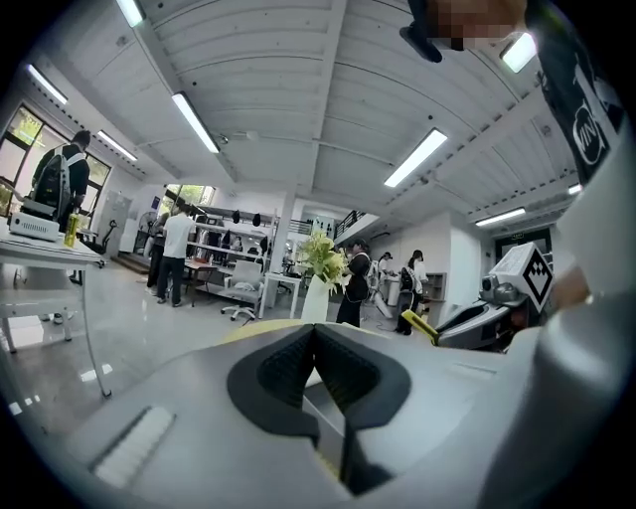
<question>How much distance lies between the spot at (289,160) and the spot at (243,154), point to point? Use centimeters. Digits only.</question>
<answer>101.2</answer>
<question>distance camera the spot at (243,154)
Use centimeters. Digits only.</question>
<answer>269.3</answer>
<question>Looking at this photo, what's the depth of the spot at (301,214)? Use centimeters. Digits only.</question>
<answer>560.1</answer>
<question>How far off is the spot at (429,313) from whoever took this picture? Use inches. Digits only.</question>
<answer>125.9</answer>
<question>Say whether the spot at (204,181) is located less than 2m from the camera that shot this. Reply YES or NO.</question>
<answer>NO</answer>
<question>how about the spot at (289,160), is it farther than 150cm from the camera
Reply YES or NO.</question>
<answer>YES</answer>
